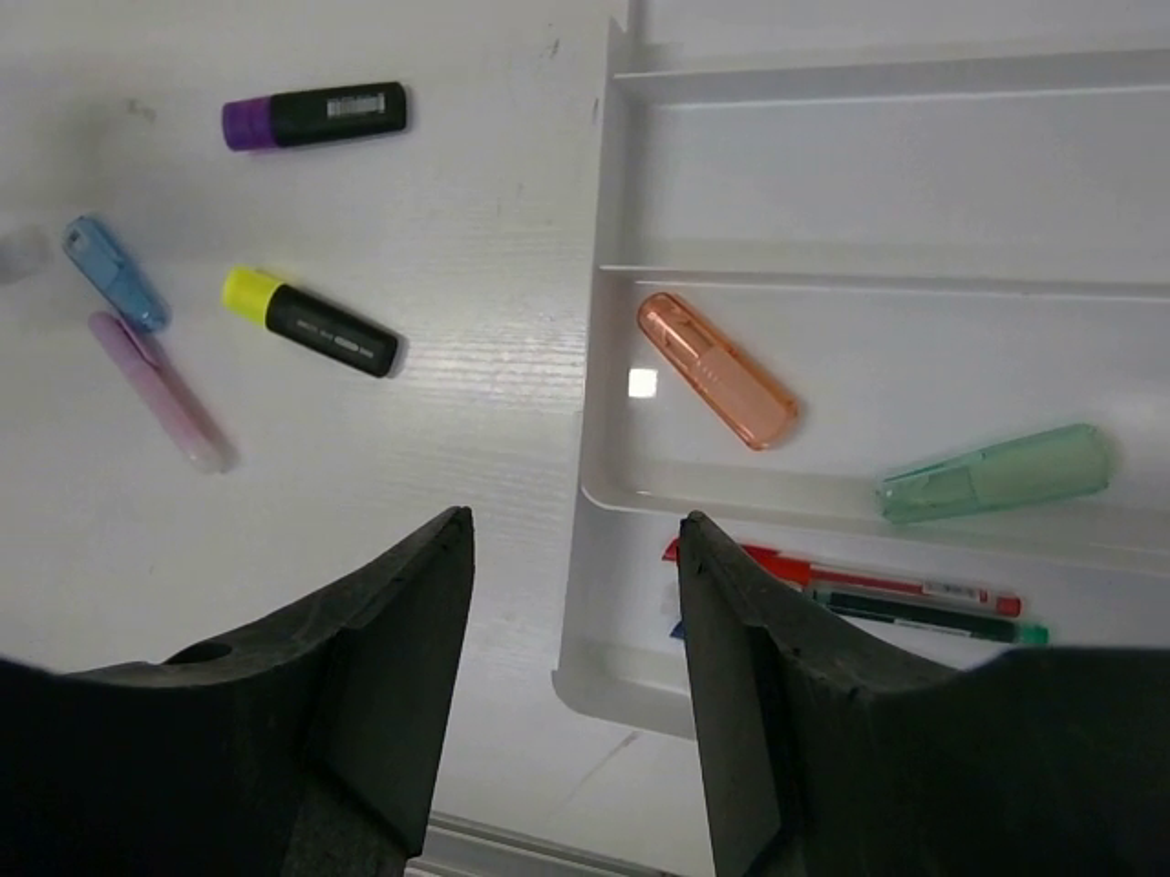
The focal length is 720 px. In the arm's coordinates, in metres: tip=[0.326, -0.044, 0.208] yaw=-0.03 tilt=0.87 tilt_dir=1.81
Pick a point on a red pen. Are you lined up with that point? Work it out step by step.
Red pen: pixel (993, 602)
Going straight down, the gripper lands at: (712, 459)
Error right in the picture ≈ 0.118 m
Error up in the picture ≈ -0.056 m
Picture right, in the arm's axes = (cos(yaw), sin(yaw)) = (cos(-0.03), sin(-0.03)) = (1.000, -0.030)
Picture up, in the arm's axes = (-sin(yaw), cos(yaw)) = (0.030, 1.000)
Move = error right × picture right + error up × picture up = 0.118 × (1.000, -0.030) + (-0.056) × (0.030, 1.000) = (0.116, -0.060) m
New position = tip + move = (0.326, -0.044) + (0.116, -0.060) = (0.442, -0.104) m
Length of the move = √(0.116² + (-0.060)²) = 0.131 m
Lined up (within 0.02 m)? 0.131 ≥ 0.02, so no
